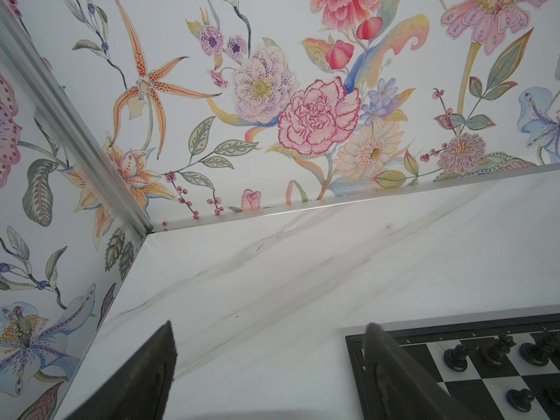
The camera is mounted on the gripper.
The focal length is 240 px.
quick check: gripper to the left of the black pawn at x=521, y=398? Yes
Without moving the board at x=479, y=387, would the gripper need to be moved left to get in line with it? No
